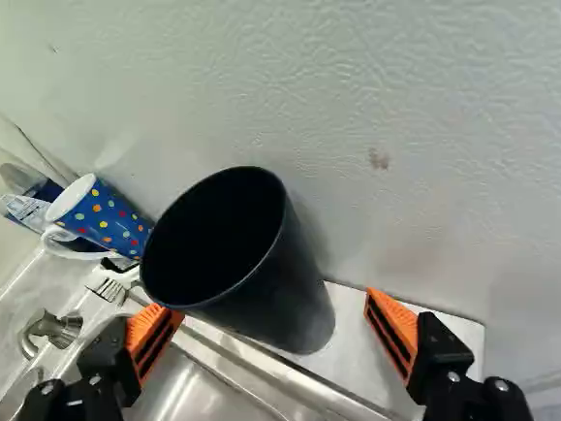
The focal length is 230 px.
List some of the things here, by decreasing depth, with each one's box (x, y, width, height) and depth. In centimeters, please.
metal faucet: [18, 309, 65, 51], 36.4 cm
blue polka dot mug: [42, 174, 111, 87], 31.3 cm
black plastic cup: [140, 167, 195, 187], 18.3 cm

